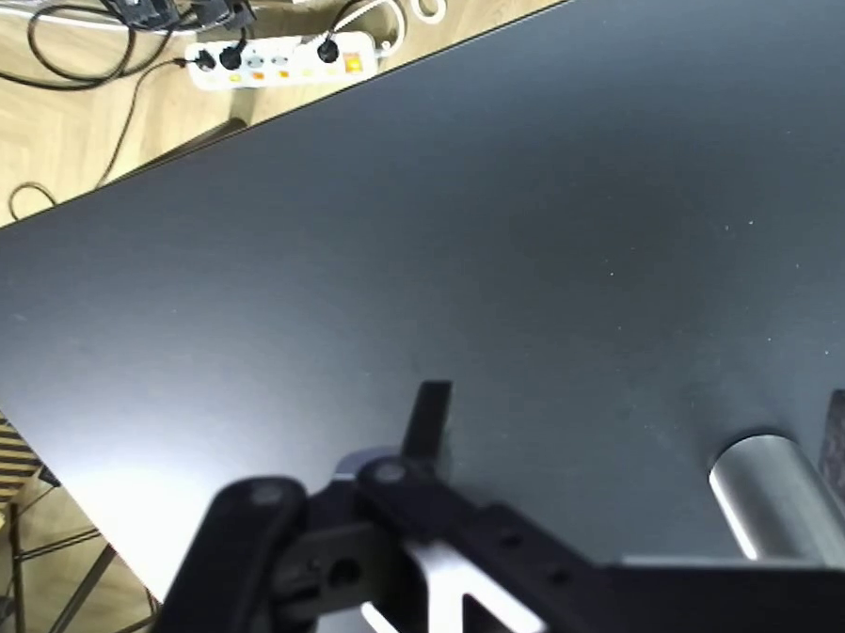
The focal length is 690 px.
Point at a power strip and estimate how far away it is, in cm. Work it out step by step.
Position in the image: (280, 62)
Opposite edges: (186, 68), (375, 55)
Span in pixels = sqrt((375 - 186)**2 + (68 - 55)**2) = 189 px
Actual span ~ 30.9 cm
Distance from the camera = focal length * actual span / span in pixels = 690 * 30.9 / 189 = 112.8 cm
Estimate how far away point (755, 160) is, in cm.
54.9
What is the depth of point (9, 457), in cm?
151.4
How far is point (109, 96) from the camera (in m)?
1.191
